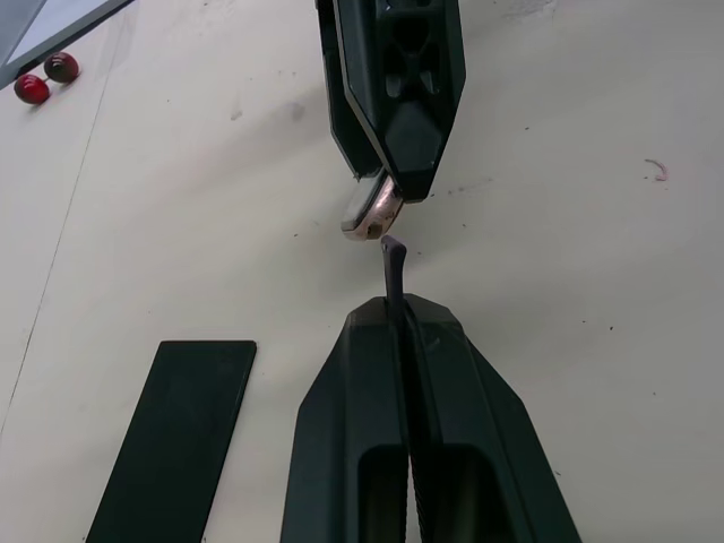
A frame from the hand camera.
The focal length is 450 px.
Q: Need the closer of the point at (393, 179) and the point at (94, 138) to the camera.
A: The point at (393, 179) is nearer the lens.
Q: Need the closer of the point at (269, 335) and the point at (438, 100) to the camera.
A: The point at (438, 100) is nearer the lens.
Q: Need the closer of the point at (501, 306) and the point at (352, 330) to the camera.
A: The point at (352, 330) is nearer the lens.
